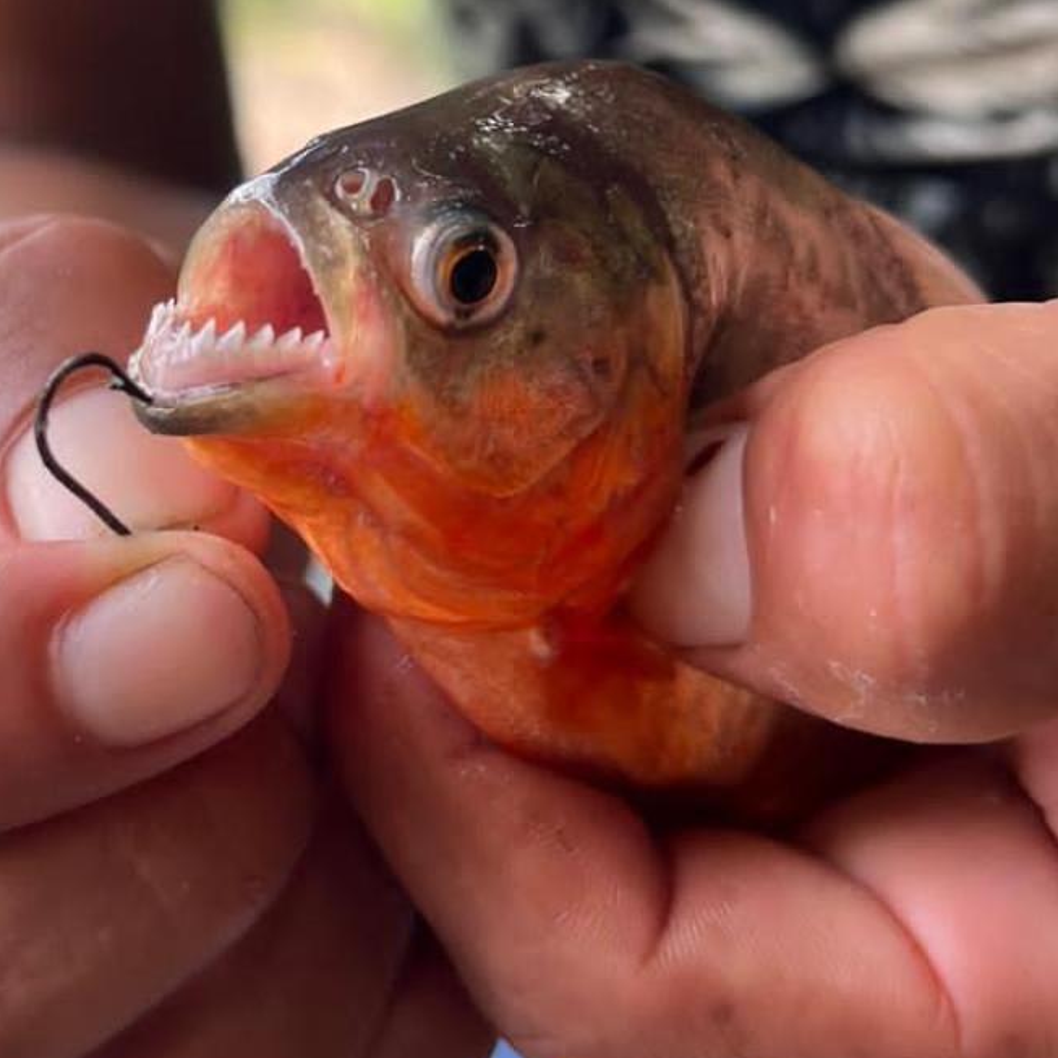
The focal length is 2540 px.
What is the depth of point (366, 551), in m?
0.172
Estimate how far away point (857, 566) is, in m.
0.156
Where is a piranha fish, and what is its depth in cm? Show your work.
Position in the image: (527, 391)
Opposite edges: (396, 119), (729, 810)
Span in pixels = √((729 − 396)² + (810 − 119)²) = 767 px
True span ≈ 5.3 cm
Depth = focal length × true span ÷ span in pixels = 2540 × 5.3 ÷ 767 = 17.6 cm
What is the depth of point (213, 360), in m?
0.160
